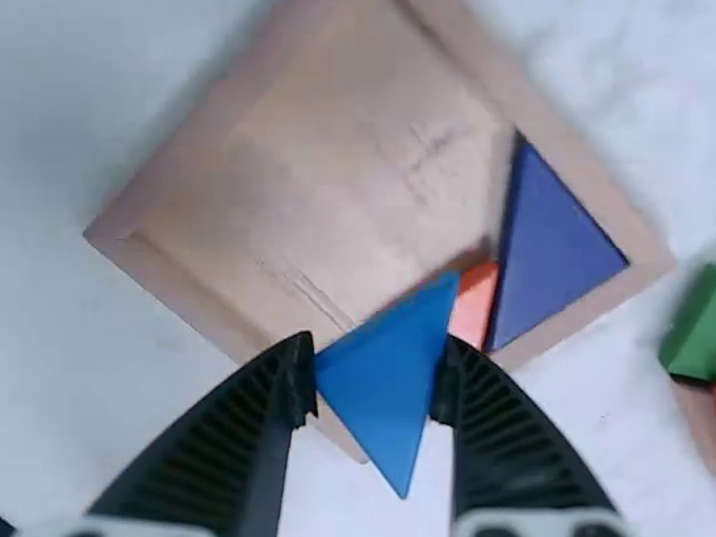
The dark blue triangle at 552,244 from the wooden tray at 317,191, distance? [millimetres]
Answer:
67
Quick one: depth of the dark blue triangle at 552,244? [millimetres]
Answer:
163
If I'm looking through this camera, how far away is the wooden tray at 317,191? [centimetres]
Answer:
16.7
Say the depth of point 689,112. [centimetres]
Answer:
15.1
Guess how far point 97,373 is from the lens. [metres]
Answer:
0.204
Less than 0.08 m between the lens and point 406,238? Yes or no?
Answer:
No
